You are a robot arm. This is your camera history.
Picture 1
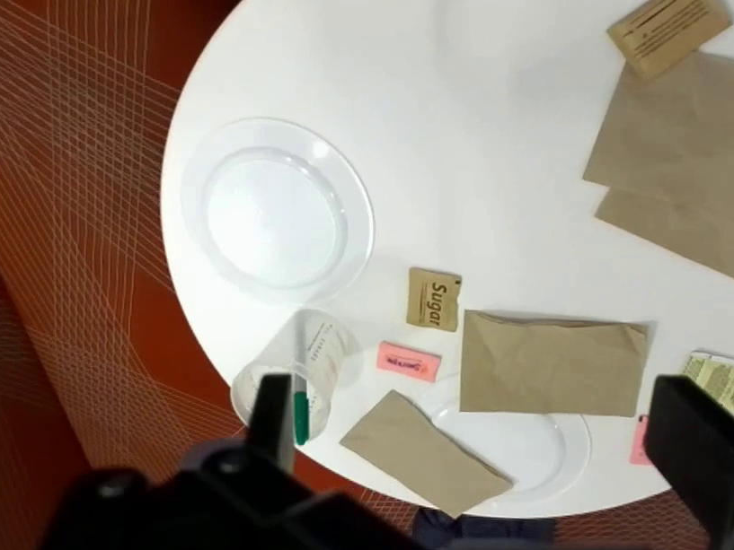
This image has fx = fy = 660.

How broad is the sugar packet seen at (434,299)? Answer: Approx. 4.6 centimetres.
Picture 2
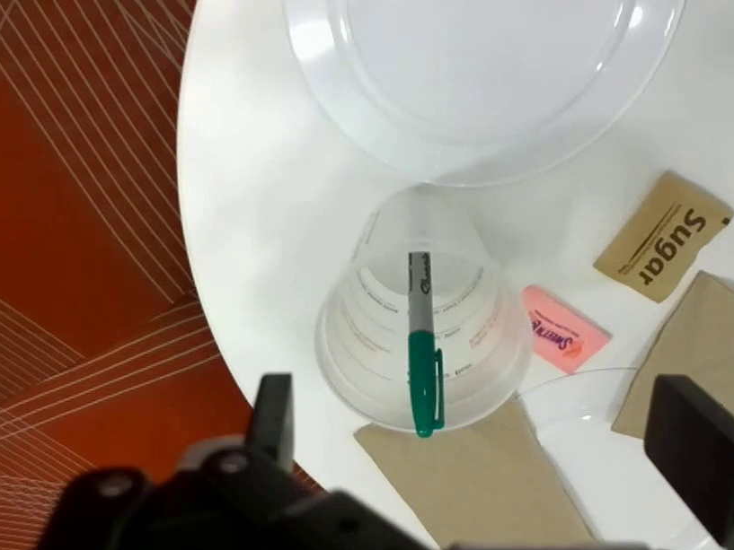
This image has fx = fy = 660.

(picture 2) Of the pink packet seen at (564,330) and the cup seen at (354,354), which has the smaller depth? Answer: The cup.
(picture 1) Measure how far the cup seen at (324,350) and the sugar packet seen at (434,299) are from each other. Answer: Approx. 12.1 centimetres.
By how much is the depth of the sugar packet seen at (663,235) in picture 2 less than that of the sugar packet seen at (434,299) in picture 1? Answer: 25.8 centimetres.
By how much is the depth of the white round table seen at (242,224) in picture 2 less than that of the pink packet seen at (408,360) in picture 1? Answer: 27.5 centimetres.
